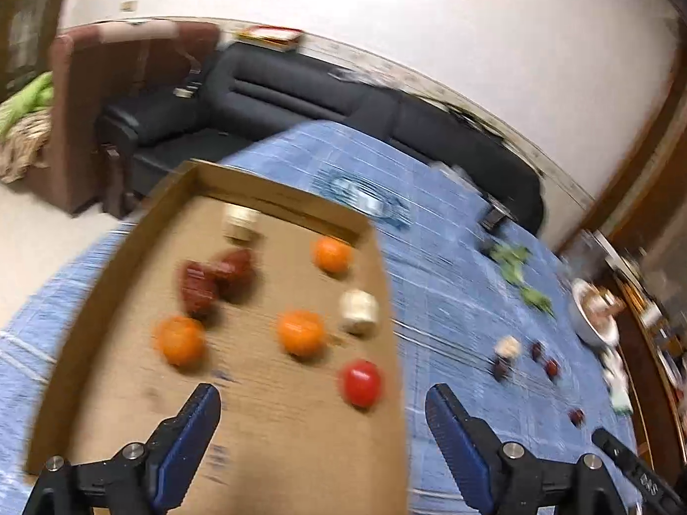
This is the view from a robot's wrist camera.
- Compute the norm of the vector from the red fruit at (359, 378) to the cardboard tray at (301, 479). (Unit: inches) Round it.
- around 3 inches
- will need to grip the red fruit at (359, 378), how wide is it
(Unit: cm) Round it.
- around 3 centimeters
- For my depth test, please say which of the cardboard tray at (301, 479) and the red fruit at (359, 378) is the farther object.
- the red fruit
